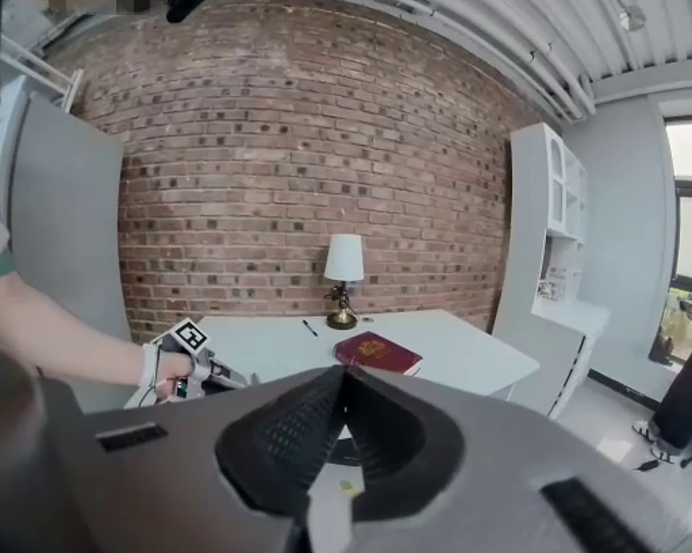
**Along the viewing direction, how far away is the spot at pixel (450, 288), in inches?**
44 in

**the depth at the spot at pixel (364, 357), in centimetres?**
55 cm

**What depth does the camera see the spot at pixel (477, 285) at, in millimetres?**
1181 mm

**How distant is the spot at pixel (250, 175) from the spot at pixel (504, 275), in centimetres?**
167 cm

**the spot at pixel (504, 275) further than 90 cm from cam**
yes

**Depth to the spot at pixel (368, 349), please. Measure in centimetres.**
59 cm

